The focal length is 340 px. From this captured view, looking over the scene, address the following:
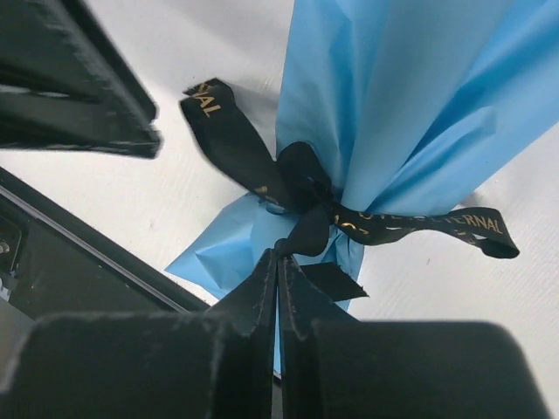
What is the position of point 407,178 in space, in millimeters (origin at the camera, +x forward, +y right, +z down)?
(206, 77, -22)

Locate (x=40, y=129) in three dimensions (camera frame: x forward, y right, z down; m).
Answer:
(0.137, -0.097, -0.034)

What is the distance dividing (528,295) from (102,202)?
0.42 meters

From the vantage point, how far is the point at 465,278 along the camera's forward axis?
11.73 inches

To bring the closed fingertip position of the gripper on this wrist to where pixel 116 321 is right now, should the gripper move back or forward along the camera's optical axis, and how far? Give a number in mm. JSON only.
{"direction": "back", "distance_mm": 115}

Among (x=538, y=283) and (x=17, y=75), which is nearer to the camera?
(x=17, y=75)

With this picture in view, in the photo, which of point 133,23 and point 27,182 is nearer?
point 133,23

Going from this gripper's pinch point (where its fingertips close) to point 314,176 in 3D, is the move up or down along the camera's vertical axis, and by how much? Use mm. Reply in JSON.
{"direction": "up", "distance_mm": 39}

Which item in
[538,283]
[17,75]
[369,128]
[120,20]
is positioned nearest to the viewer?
[17,75]

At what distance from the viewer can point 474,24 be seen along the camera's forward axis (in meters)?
0.16

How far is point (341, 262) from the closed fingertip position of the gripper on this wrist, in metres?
0.10

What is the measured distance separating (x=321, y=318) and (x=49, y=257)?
43.4cm

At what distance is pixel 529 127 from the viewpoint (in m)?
0.19

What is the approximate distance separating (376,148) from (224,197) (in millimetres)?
181

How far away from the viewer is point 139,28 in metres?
0.31

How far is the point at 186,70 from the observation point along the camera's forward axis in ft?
1.02

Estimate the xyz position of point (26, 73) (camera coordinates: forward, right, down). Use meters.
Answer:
(0.124, -0.093, -0.052)

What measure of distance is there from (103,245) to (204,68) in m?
0.23

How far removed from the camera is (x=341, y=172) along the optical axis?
205 mm

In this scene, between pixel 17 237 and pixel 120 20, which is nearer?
pixel 120 20

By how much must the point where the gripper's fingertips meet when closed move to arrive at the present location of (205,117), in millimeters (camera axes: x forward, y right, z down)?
(28, -38, -68)

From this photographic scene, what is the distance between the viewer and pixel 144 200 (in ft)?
1.17

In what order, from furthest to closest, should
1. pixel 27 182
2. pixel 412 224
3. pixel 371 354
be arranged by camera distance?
pixel 27 182, pixel 412 224, pixel 371 354

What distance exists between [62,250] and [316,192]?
346 mm

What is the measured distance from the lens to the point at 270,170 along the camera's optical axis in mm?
177

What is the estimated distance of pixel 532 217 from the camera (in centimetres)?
27.5

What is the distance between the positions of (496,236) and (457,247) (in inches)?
2.95
